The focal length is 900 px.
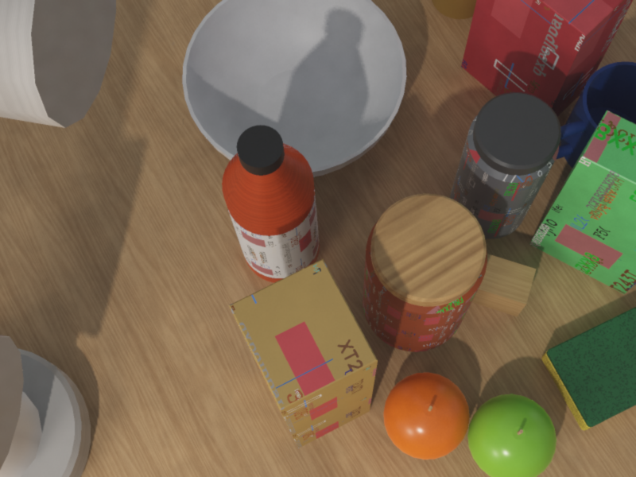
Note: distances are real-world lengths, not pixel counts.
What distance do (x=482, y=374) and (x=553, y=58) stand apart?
10.09 inches

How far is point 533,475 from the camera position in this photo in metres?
0.664

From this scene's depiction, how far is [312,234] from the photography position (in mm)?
697

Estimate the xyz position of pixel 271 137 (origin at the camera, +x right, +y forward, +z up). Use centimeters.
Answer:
(-3.0, 58.0, 6.5)

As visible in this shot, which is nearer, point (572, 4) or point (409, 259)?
point (409, 259)

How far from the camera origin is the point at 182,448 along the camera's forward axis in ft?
2.353

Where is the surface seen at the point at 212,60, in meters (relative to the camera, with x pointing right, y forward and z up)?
(-0.093, 0.792, 0.156)

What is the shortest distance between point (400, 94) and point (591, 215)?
0.609 feet

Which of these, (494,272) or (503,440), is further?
(494,272)

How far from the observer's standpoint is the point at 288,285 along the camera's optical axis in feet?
1.783

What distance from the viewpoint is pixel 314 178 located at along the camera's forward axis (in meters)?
0.790

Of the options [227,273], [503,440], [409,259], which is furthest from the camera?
[227,273]

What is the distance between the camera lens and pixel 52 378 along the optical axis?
27.69 inches

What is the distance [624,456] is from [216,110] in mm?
441

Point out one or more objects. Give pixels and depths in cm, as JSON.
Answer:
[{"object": "box", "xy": [309, 351], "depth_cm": 53.0}, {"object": "bottle", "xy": [272, 204], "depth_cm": 61.2}, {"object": "bowl", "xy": [296, 75], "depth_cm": 81.9}, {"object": "jar", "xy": [506, 160], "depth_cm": 62.8}]

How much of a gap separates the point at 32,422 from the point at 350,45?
0.416m

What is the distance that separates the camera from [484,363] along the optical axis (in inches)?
28.83

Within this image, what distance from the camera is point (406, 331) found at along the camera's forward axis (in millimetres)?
671
